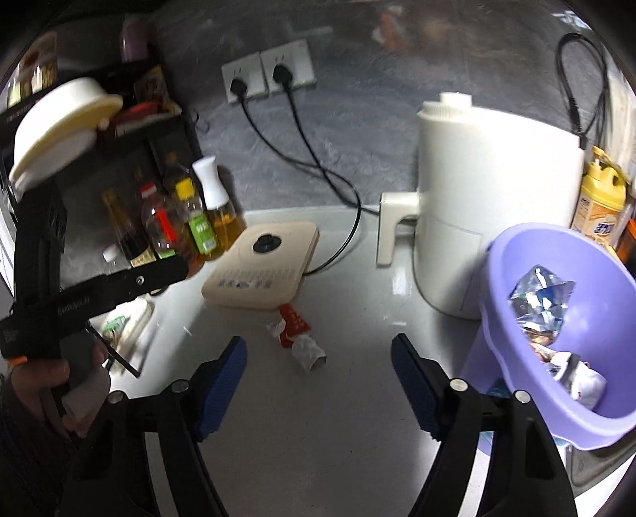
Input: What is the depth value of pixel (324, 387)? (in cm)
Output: Seen from the camera, pixel (324, 387) lies at a depth of 25.7 centimeters.
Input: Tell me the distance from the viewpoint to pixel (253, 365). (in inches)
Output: The distance between the lens and pixel (253, 365) is 11.6 inches.
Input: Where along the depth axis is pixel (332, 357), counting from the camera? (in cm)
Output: Pixel (332, 357) lies at roughly 28.8 centimeters from the camera.
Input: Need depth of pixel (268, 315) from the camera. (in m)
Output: Seen from the camera, pixel (268, 315) lies at a depth of 0.357 meters.
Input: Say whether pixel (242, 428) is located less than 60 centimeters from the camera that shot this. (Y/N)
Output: Y
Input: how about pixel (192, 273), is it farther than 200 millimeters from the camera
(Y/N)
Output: Y
